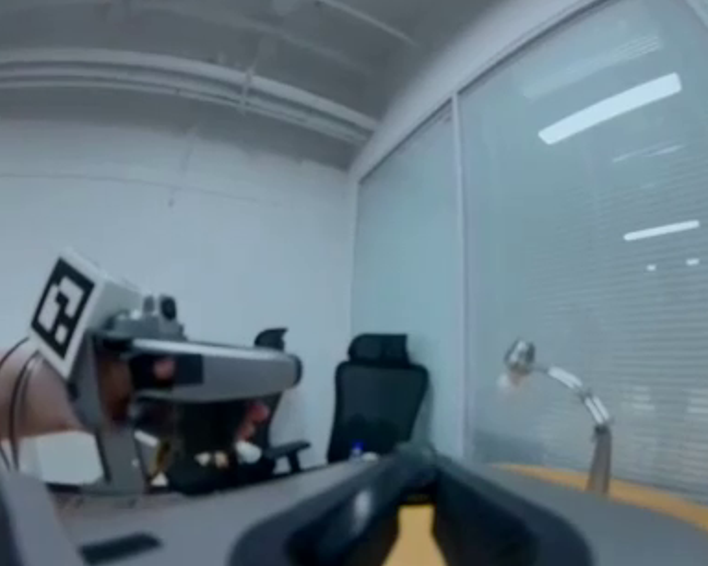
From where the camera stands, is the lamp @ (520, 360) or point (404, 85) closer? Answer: The lamp @ (520, 360)
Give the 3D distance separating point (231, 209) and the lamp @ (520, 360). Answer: Roughly 2.15 m
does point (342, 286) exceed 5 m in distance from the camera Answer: No
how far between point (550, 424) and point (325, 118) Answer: Roughly 2.33 m
